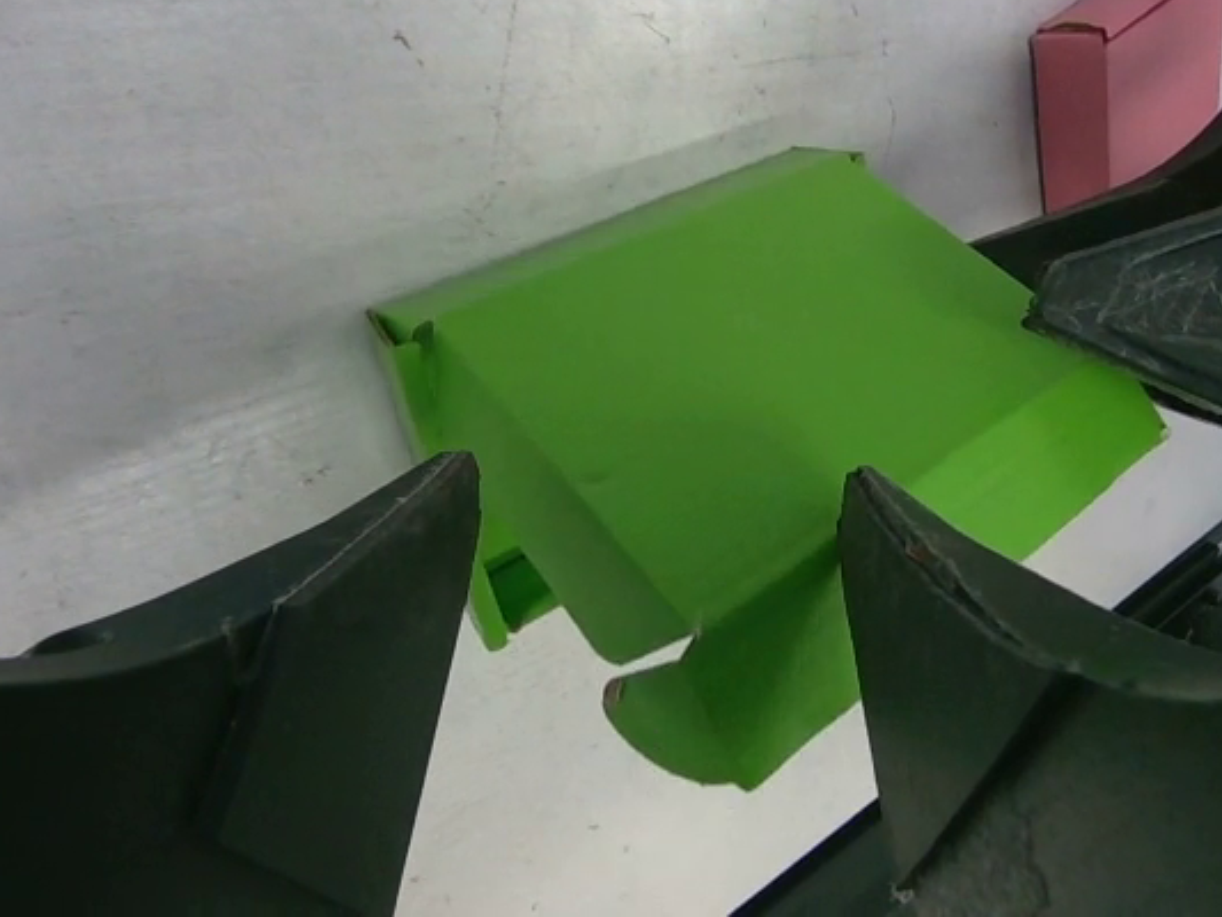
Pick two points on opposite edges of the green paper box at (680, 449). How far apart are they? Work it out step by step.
True size ≈ 14.0 cm
Edges: (476, 623), (942, 229)
Apparent size = √((942 - 476)² + (623 - 229)²) = 610 px
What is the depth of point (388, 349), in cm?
18.3
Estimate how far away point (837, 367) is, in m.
0.172
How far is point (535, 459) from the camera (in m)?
0.156
